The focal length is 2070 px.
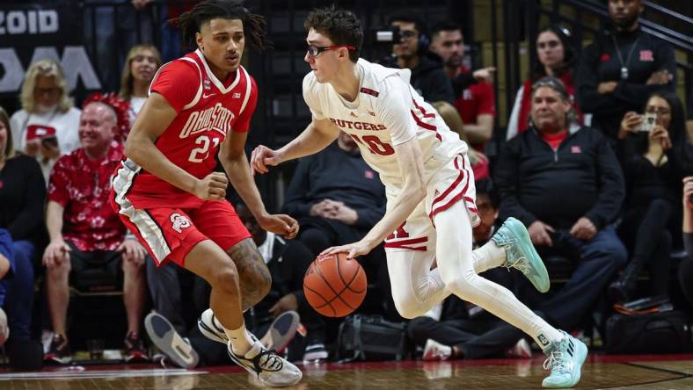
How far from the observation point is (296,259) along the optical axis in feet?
47.7

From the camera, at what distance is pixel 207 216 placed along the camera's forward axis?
1116 cm

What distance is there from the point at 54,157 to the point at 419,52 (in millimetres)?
2926

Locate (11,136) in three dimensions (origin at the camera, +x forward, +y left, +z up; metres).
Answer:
(14.80, 2.40, 0.42)

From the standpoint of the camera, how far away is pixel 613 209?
1483 centimetres

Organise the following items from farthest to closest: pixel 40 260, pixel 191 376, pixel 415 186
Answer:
pixel 40 260 → pixel 191 376 → pixel 415 186

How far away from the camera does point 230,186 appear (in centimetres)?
1547

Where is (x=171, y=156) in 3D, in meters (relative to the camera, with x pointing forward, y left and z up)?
(10.90, 0.92, 0.20)

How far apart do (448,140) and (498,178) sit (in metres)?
4.21

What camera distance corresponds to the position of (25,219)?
47.9ft

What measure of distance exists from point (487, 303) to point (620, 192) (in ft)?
14.9

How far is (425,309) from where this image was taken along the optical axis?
11177 mm

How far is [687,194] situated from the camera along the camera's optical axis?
1386cm

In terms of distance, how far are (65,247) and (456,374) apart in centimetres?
352

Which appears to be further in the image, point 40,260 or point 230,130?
point 40,260

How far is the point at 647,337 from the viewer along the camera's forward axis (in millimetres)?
13967

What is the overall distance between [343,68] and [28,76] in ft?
19.1

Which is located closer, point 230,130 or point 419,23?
point 230,130

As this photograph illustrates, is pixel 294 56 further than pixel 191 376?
Yes

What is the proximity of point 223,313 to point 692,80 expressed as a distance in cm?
772

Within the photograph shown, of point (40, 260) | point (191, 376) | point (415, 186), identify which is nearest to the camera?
point (415, 186)

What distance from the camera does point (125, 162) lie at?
1114cm

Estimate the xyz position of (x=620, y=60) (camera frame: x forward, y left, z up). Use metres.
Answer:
(16.23, -2.15, 1.06)
